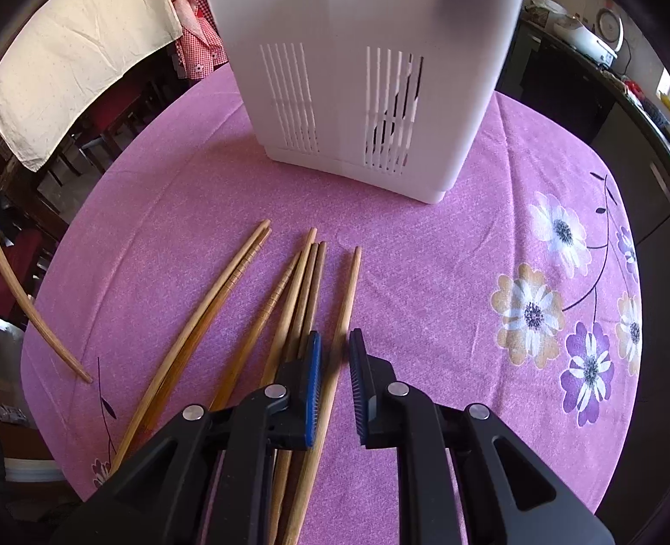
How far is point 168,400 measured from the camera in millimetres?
118

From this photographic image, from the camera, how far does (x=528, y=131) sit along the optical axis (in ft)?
0.648

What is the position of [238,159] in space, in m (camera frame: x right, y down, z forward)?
(-0.076, -0.090, 0.187)

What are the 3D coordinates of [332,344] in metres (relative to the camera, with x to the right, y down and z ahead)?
(-0.001, 0.035, 0.127)

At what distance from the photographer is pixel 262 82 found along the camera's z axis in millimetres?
113

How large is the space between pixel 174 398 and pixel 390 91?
193 mm

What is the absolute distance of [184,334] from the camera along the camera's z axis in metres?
0.131

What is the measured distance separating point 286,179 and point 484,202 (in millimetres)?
139

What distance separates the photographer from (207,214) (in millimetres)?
166

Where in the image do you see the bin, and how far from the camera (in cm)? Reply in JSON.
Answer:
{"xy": [355, 79], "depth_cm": 9.6}

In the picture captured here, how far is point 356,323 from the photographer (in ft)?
0.433

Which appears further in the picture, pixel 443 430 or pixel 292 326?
pixel 292 326

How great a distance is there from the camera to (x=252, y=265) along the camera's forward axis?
0.488ft

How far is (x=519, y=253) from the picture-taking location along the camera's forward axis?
142 mm

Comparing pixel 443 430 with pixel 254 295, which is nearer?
pixel 443 430

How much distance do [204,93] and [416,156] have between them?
0.987 ft

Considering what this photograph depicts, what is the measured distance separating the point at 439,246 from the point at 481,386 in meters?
0.083

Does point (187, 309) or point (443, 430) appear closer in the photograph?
point (443, 430)
